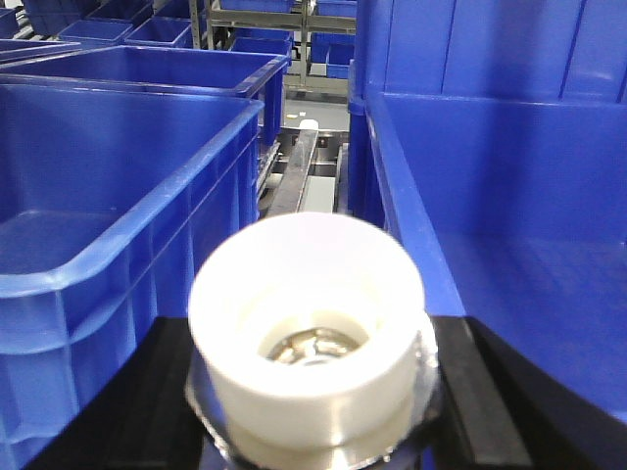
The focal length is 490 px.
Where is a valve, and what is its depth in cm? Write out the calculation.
Pixel: (309, 322)
Opposite edges: (193, 341), (435, 341)
Size in pixels = 435 − 193 = 242 px
True size ≈ 4.8 cm
Distance = focal length × true size ÷ size in pixels = 490 × 4.8 ÷ 242 = 9.7 cm
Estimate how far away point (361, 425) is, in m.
0.082
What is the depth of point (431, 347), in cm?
9.9
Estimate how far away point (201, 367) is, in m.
0.094
